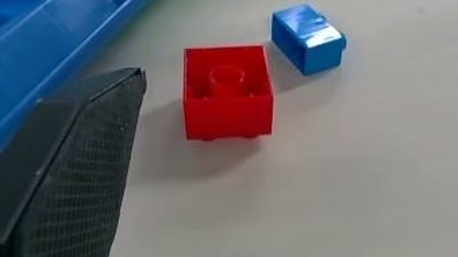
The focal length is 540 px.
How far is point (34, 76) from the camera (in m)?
0.169
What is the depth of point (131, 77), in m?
0.097
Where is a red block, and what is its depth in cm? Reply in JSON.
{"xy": [229, 88], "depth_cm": 18.6}
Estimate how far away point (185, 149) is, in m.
0.194
